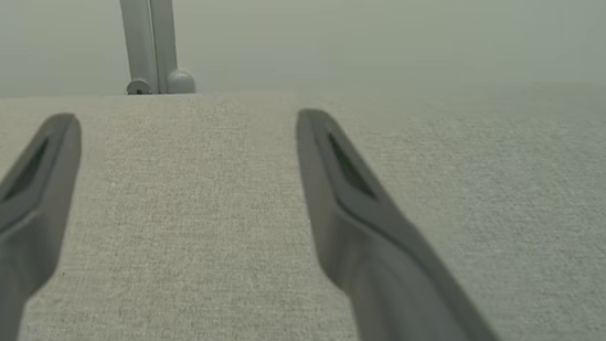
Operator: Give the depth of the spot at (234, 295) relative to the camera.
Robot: around 0.280 m
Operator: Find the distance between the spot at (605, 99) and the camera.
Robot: around 0.492 m
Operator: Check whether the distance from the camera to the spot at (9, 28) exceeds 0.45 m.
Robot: yes
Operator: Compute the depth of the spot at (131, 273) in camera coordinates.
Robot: around 0.284 m
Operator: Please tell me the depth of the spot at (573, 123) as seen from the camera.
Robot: around 0.448 m
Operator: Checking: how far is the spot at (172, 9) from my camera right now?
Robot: around 0.711 m
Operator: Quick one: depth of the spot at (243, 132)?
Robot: around 0.406 m
